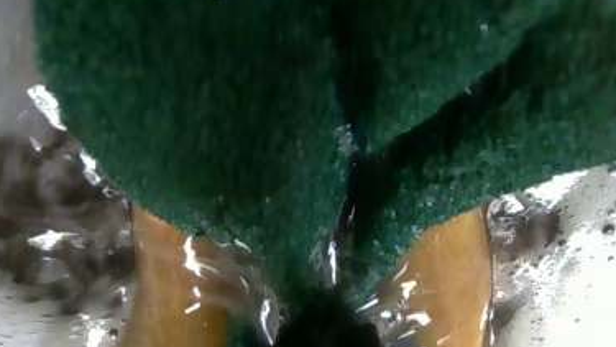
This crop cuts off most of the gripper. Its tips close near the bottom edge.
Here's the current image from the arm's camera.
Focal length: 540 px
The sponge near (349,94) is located 4 centimeters from the end effector's fingertips.
